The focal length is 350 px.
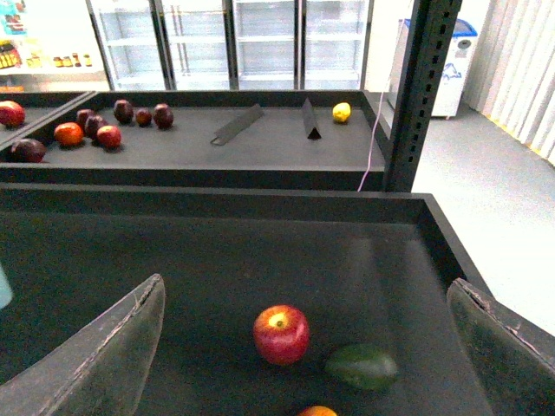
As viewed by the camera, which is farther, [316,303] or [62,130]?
[62,130]

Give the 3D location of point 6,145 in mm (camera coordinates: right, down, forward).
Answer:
(-840, -207, 1059)

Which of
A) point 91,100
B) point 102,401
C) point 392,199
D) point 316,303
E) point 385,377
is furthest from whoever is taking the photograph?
point 91,100

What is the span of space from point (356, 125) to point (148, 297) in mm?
1294

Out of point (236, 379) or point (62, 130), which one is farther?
point (62, 130)

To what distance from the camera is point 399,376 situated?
488 mm

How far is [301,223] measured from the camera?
802 mm

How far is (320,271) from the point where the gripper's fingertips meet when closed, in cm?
58.7

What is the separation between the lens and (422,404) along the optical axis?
0.456 meters

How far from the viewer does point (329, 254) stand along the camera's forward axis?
2.345 feet

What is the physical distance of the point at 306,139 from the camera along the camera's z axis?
3.884 feet

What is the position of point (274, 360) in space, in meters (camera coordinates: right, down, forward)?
(-0.004, 0.213, 0.492)

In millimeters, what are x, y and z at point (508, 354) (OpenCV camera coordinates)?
(52, 32, 77)

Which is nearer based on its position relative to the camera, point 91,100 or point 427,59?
point 427,59

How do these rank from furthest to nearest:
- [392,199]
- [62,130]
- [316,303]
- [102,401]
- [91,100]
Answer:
[91,100]
[62,130]
[392,199]
[316,303]
[102,401]

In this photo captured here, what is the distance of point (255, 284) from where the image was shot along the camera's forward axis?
646mm

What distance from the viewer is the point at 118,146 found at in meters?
1.177

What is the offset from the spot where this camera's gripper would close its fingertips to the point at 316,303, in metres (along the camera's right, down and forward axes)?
(0.061, 0.138, 0.505)

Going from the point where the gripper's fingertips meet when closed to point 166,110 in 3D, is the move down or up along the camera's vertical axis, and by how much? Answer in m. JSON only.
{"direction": "up", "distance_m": 0.403}

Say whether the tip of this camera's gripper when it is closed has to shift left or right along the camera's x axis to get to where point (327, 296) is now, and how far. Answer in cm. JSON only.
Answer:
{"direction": "right", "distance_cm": 8.1}

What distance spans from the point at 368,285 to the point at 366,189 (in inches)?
12.04

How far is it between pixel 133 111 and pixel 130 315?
4.803 feet

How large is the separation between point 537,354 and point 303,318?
46.2 cm

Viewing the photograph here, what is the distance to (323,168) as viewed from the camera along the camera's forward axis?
86.6 centimetres

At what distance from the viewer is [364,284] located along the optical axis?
0.645 metres

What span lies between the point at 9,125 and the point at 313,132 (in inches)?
47.96

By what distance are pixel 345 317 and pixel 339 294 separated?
5.4cm
